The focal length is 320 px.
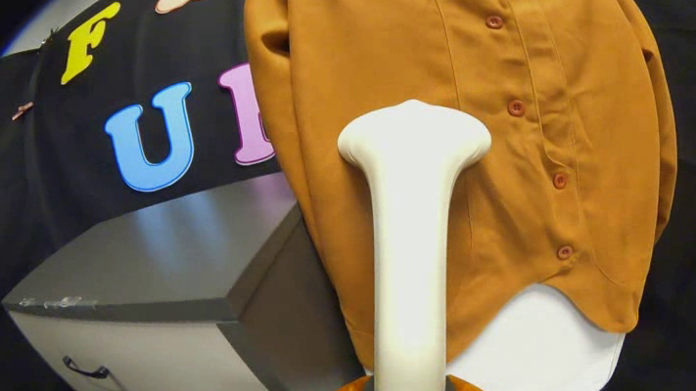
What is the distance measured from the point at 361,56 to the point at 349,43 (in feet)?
0.063

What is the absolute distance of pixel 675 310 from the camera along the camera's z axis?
39.1cm

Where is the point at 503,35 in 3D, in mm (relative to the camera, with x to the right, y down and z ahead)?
(126, -174, 231)

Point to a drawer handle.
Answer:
[86,369]

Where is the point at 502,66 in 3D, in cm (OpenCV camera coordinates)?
(12.6, -13.7, 23.8)

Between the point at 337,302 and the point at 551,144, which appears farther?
the point at 337,302

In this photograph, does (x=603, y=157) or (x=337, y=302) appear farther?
(x=337, y=302)

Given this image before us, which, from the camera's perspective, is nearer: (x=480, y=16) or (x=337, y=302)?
(x=480, y=16)

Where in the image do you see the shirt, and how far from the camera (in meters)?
[550, 76], 0.233 meters

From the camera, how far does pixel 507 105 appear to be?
0.245 m

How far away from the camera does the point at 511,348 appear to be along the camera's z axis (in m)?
0.273

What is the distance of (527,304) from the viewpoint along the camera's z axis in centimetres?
26.6

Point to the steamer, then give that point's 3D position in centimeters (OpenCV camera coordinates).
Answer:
(410, 272), at (2.7, 3.8, 13.4)

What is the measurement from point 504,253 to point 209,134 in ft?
2.655

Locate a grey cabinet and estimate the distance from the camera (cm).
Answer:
(170, 272), 19.6 cm

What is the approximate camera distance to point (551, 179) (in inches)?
9.74

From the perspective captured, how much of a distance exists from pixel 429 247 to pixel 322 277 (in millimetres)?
192

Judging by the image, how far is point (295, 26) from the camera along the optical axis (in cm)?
26.2

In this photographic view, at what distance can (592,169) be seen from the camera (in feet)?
0.801

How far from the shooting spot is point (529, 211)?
24.8 cm

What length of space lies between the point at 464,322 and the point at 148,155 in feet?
3.102
